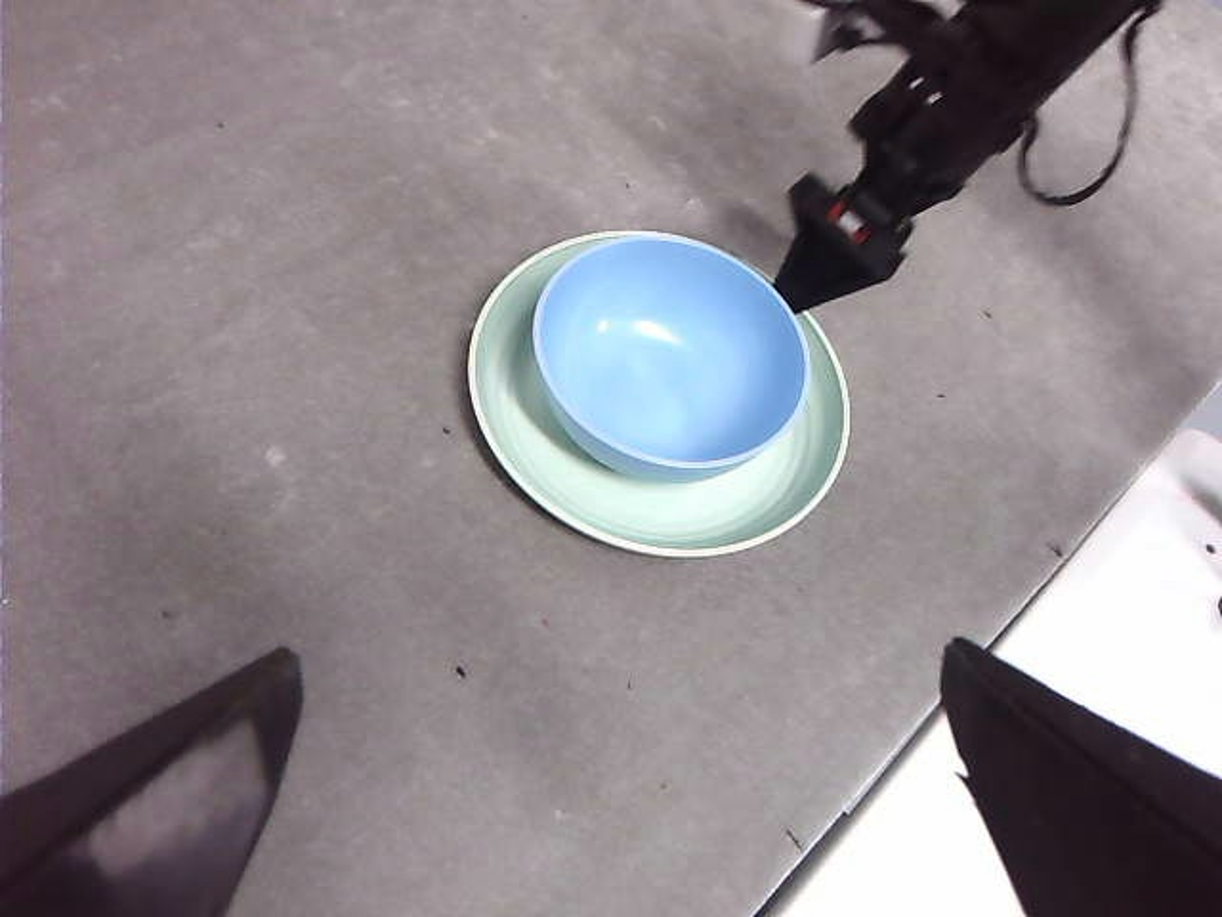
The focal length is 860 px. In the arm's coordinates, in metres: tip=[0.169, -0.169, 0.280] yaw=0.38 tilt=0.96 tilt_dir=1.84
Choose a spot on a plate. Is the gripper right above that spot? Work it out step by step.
Plate: at (650, 507)
Where the gripper would land: (526, 909)
Gap right in the picture ≈ 0.050 m
Gap up in the picture ≈ 0.176 m
Picture right, in the arm's axes = (cos(yaw), sin(yaw)) = (cos(0.38), sin(0.38)) = (0.929, 0.371)
Picture up, in the arm's axes = (-sin(yaw), cos(yaw)) = (-0.371, 0.929)
Move = gap right × picture right + gap up × picture up = 0.050 × (0.929, 0.371) + 0.176 × (-0.371, 0.929) = (-0.019, 0.182) m
Goal = tip + move = (0.169, -0.169) + (-0.019, 0.182) = (0.150, 0.013) m
Length of the move = √((-0.019)² + 0.182²) = 0.183 m
Lined up (within 0.02 m)? 0.183 ≥ 0.02, so no
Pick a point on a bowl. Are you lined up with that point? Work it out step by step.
Bowl: at (671, 354)
Where the gripper would land: (526, 909)
Gap right in the picture ≈ 0.062 m
Gap up in the picture ≈ 0.269 m
Picture right, in the arm's axes = (cos(yaw), sin(yaw)) = (cos(0.38), sin(0.38)) = (0.929, 0.371)
Picture up, in the arm's axes = (-sin(yaw), cos(yaw)) = (-0.371, 0.929)
Move = gap right × picture right + gap up × picture up = 0.062 × (0.929, 0.371) + 0.269 × (-0.371, 0.929) = (-0.042, 0.273) m
Goal = tip + move = (0.169, -0.169) + (-0.042, 0.273) = (0.127, 0.104) m
Length of the move = √((-0.042)² + 0.273²) = 0.276 m
Lined up (within 0.02 m)? 0.276 ≥ 0.02, so no
